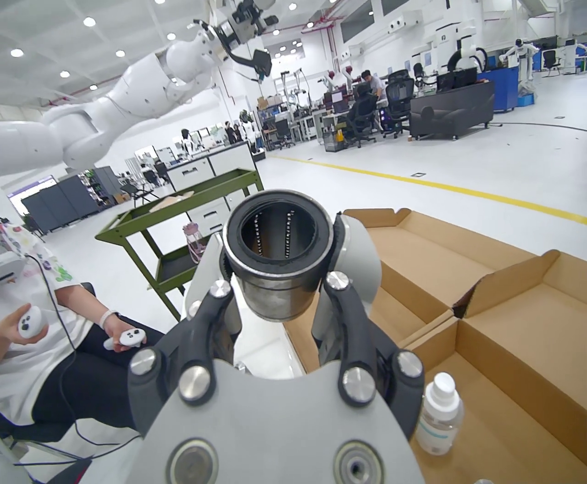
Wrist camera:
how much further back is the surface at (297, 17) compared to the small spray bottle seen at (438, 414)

520.9 cm

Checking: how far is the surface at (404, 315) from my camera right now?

36.5 cm

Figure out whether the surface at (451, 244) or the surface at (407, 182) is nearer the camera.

the surface at (451, 244)

